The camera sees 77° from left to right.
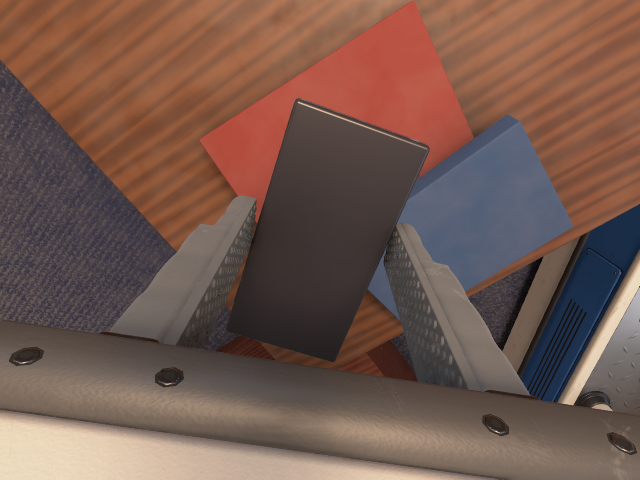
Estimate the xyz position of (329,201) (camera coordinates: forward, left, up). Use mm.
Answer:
(191, -5, 18)

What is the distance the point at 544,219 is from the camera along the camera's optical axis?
1.277ft

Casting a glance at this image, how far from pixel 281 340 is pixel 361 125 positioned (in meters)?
0.123

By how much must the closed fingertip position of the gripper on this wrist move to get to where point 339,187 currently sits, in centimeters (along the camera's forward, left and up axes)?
(-2.0, -0.8, 2.0)

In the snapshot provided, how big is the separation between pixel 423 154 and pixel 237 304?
0.399 feet

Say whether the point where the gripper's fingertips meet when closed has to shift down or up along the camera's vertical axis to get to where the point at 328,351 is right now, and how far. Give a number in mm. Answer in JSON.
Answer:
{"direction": "down", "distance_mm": 67}

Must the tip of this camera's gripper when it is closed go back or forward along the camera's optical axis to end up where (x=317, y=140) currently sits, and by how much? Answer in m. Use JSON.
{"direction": "back", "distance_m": 0.028}

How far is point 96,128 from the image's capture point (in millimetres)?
395

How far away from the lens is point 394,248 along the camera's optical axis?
0.193 m

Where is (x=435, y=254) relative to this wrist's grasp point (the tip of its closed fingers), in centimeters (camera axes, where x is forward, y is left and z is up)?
(19.2, -11.4, -1.9)

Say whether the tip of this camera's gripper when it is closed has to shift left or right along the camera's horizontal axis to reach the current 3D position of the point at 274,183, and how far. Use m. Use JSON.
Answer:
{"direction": "left", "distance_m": 0.022}

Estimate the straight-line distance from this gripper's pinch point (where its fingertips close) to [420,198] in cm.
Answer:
18.1

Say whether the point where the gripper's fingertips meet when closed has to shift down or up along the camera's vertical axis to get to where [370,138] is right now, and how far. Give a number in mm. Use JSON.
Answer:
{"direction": "up", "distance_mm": 41}

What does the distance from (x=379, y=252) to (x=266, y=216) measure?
5.9cm

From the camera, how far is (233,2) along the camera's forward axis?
1.152 feet

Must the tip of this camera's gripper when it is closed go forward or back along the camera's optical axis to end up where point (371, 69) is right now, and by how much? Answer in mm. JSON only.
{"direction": "forward", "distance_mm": 137}

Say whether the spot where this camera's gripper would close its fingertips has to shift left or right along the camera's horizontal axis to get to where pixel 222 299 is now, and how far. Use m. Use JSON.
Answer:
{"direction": "left", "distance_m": 0.036}

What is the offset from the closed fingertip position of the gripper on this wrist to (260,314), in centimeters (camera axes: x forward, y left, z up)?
(0.9, 3.3, -4.5)

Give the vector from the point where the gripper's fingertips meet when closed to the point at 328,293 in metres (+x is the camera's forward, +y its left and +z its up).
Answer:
(0.003, -0.003, -0.033)

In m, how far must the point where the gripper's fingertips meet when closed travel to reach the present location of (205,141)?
0.213
